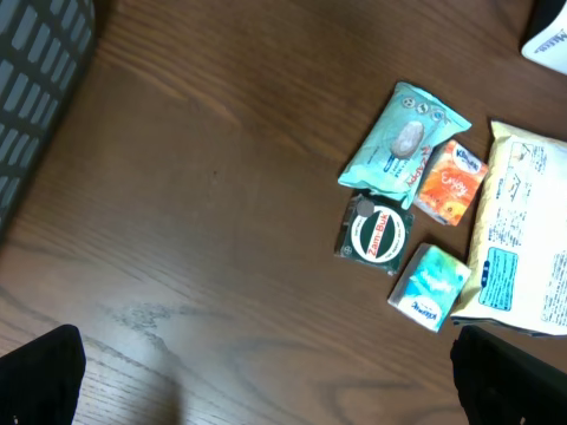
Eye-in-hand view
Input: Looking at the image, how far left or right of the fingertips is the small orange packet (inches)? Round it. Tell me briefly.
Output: About 7 inches right, I think.
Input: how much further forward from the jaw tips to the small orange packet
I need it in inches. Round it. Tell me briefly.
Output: 11 inches forward.
